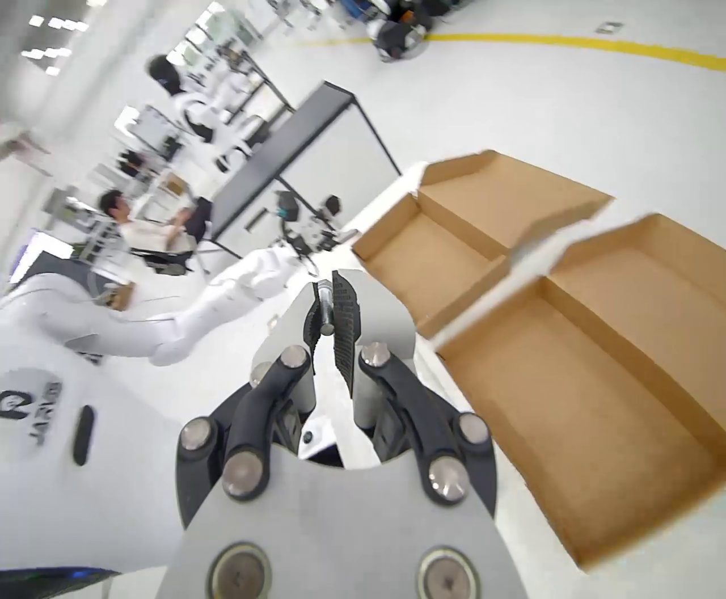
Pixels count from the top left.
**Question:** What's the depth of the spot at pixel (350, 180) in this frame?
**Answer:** It's about 106.7 centimeters away.

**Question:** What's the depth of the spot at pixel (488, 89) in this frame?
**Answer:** It's about 184.1 centimeters away.

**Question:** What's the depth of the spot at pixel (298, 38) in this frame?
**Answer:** It's about 486.0 centimeters away.

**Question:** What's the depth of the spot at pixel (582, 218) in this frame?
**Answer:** It's about 50.7 centimeters away.

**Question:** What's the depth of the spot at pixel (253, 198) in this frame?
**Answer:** It's about 100.5 centimeters away.

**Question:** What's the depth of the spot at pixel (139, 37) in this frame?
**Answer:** It's about 442.3 centimeters away.

